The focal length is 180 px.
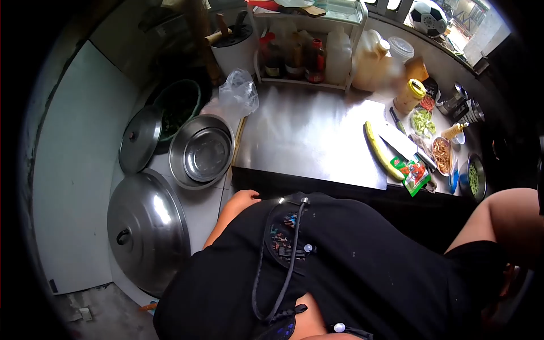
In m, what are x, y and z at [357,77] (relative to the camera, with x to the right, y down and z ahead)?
(0.291, -0.397, 0.580)

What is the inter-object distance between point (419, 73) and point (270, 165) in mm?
837

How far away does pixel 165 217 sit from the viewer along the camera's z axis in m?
0.54

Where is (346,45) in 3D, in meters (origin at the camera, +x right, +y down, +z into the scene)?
(0.224, -0.480, 0.483)

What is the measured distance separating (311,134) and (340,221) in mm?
881

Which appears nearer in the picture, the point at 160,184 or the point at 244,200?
the point at 244,200

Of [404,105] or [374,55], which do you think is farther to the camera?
[404,105]

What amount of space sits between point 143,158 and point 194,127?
371 millimetres

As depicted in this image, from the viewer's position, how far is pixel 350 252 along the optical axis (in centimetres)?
18.2

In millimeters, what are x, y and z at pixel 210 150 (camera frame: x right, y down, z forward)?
(-291, -98, 633)

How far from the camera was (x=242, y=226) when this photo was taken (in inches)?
9.48

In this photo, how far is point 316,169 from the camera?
25.55 inches

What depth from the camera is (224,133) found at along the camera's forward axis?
1.907 feet

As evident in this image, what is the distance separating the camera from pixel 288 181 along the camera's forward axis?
1.10m

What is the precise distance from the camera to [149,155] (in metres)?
0.63

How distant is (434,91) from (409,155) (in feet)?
1.55

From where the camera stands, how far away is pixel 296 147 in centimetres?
72.7

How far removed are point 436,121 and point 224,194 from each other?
1.13 metres

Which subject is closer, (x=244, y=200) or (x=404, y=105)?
(x=244, y=200)

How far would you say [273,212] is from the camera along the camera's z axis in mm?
249

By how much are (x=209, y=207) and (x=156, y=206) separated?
23.8 cm
